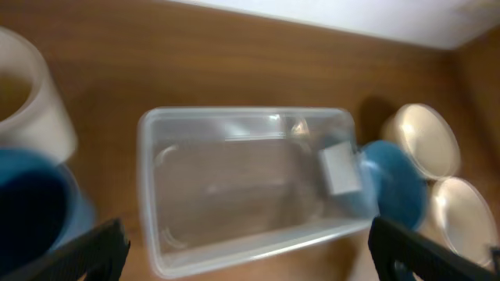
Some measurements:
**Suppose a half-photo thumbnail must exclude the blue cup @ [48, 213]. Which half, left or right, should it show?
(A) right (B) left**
(A) right

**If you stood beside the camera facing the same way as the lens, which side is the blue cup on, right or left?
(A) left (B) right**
(A) left

